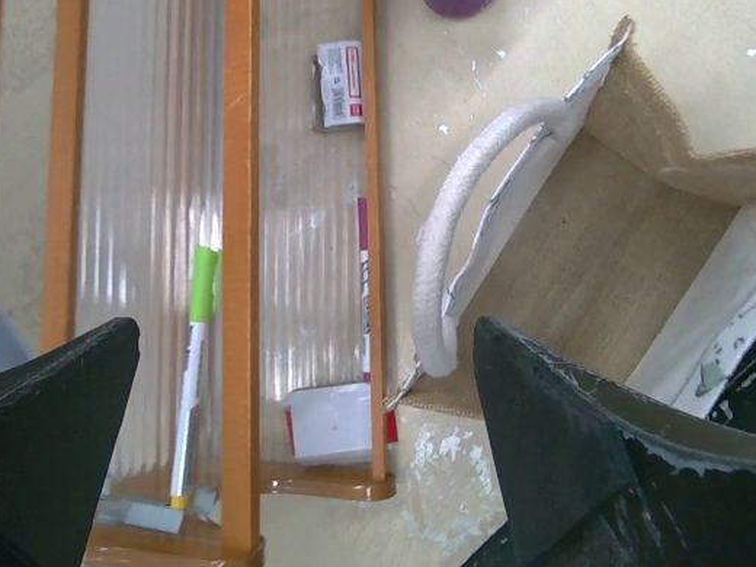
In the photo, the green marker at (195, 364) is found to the left of the gripper.
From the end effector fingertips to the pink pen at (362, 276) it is twenty-nine centimetres.
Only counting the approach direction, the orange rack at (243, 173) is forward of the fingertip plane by fifteen centimetres.
